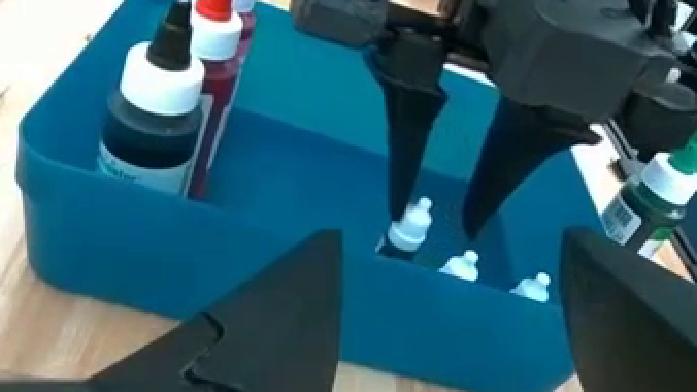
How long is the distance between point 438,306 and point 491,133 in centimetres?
9.9

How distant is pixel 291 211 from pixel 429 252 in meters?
0.080

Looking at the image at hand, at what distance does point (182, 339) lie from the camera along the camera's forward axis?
0.071 metres

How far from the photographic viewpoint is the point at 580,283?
9.4cm

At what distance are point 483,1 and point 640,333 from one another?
7.69 inches

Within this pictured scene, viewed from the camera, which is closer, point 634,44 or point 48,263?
point 634,44

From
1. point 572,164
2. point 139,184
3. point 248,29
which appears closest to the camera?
point 139,184

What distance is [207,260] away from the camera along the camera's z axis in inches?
10.08

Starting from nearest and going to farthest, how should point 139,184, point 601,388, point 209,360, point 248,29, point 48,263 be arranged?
point 209,360 → point 601,388 → point 139,184 → point 48,263 → point 248,29

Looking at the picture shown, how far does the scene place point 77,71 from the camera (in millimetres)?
275

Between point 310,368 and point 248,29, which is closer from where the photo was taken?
point 310,368

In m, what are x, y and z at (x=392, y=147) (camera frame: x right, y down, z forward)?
(0.020, -0.022, 0.297)

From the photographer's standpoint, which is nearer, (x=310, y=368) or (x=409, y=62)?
(x=310, y=368)

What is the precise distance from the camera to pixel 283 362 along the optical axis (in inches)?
2.91

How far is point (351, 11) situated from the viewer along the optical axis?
252mm

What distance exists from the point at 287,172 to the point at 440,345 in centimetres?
14.7

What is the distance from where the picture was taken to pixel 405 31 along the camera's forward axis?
265mm

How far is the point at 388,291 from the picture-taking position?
26.2 centimetres

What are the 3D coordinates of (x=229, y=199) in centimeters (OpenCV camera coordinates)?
(-6.0, 0.1, 35.1)

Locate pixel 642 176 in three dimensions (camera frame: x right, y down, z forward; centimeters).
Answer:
(15.8, -1.0, 34.9)

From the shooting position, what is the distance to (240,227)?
24.4 cm

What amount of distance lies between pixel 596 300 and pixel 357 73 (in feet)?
1.071
